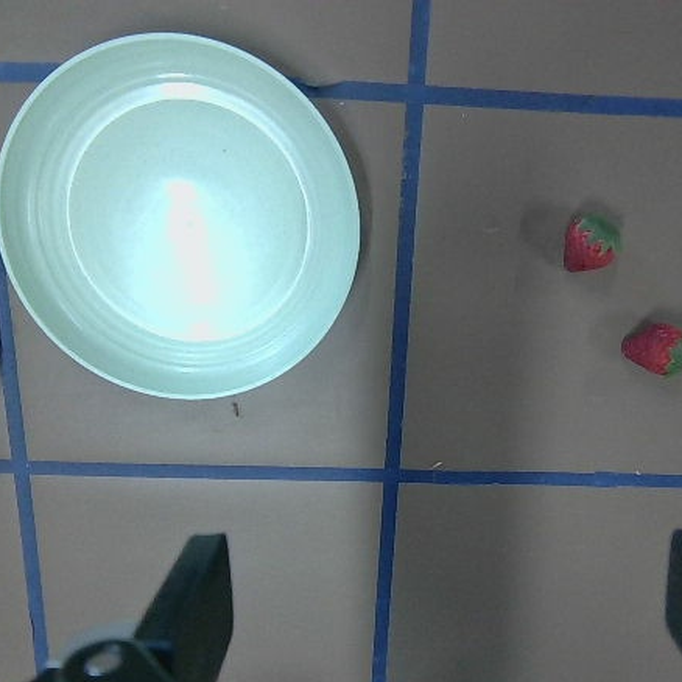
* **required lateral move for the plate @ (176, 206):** Left
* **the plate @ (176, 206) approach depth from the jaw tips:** 27 centimeters
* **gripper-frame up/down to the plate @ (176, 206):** Up 8 centimeters
